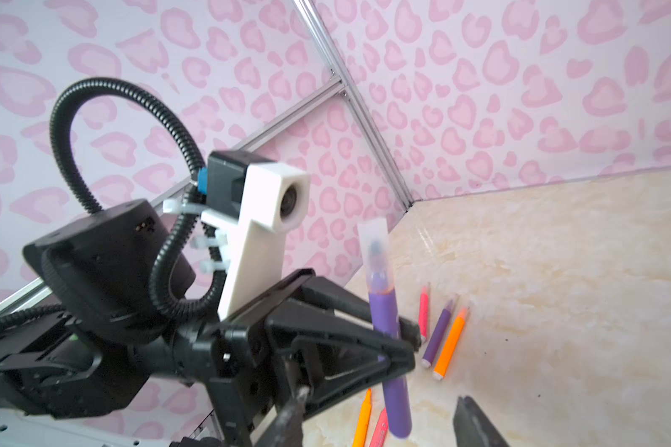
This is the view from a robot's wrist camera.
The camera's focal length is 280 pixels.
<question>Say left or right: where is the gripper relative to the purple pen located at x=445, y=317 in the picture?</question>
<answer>left</answer>
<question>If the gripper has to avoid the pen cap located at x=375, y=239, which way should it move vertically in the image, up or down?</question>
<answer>down</answer>
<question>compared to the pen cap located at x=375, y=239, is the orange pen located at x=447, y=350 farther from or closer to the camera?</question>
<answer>farther</answer>
